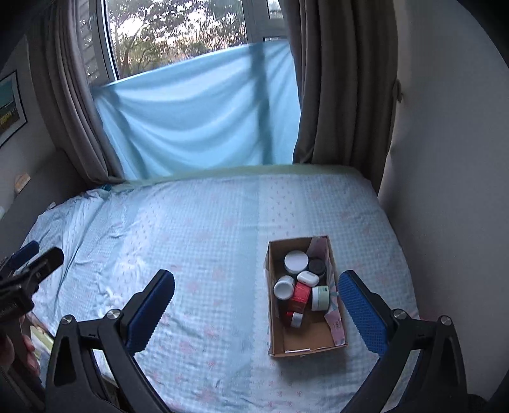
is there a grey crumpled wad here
Nope.
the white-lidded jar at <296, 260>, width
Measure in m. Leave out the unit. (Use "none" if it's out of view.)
0.070
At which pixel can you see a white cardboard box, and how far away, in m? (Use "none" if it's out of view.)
none
